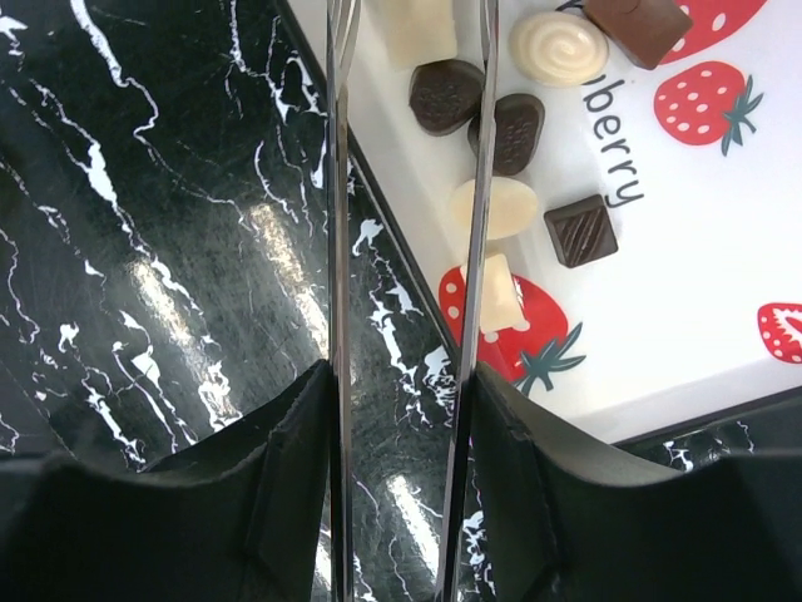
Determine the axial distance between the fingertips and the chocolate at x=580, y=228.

3.2 inches

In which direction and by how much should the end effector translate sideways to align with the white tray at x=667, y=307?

Right: 5.1 inches

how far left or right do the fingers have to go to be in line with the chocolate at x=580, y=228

Right: 3.1 inches

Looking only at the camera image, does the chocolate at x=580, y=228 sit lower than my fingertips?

No

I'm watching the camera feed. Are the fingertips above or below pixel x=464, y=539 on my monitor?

Above

